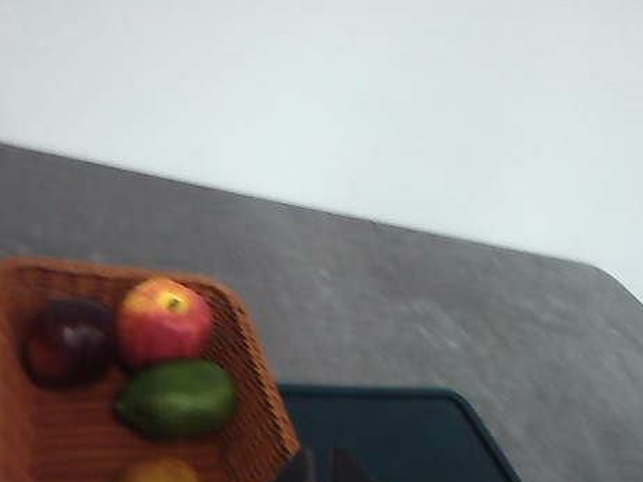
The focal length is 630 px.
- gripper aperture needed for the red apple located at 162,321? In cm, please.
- 7.1cm.
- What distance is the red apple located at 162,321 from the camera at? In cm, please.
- 45.7cm.
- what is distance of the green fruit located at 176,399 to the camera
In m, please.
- 0.429m.
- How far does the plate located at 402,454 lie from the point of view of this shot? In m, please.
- 0.559m.
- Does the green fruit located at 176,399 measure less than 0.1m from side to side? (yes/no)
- Yes.
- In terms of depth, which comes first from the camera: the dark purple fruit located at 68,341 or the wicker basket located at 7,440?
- The wicker basket.
